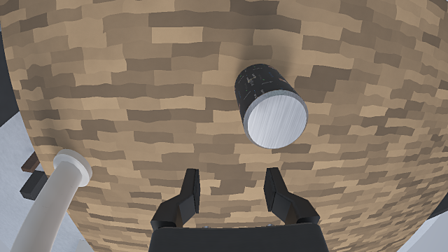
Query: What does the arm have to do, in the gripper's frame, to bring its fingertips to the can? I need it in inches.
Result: 1.6 in to the right, 0.9 in up, 3.1 in forward
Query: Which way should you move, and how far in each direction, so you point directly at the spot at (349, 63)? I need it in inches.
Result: 7.9 in to the right, 2.0 in up
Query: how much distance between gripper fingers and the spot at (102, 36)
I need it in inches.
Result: 10.7 in
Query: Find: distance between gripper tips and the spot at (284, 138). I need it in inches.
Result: 4.1 in
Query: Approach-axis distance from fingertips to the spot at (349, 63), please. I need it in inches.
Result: 7.6 in
